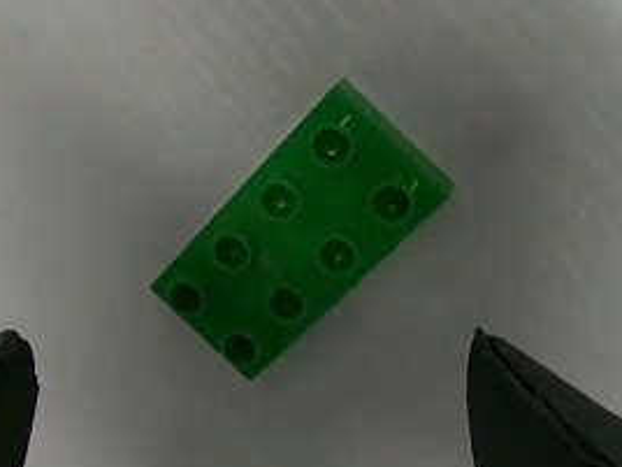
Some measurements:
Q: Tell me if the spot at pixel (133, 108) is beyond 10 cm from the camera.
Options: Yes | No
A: Yes
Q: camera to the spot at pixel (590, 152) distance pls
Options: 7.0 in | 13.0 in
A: 7.0 in
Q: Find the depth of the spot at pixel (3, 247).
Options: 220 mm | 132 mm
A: 220 mm
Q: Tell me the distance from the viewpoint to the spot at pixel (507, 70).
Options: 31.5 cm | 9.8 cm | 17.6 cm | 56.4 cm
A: 17.6 cm
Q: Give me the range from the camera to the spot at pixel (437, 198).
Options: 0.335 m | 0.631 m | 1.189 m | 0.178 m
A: 0.178 m
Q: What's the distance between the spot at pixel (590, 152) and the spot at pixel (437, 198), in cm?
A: 3.1 cm
